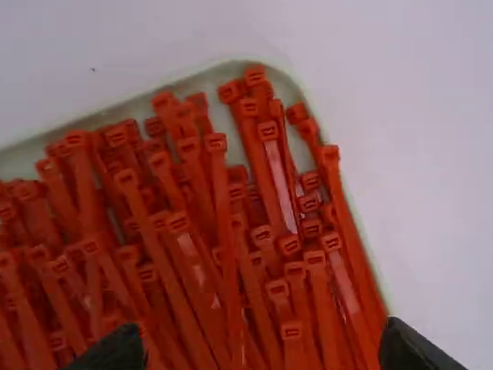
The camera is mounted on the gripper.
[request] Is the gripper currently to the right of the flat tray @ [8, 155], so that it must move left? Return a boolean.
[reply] True
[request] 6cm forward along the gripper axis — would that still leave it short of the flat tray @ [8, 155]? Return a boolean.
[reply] True
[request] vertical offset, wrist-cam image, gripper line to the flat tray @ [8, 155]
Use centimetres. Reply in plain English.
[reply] About 2.1cm up.
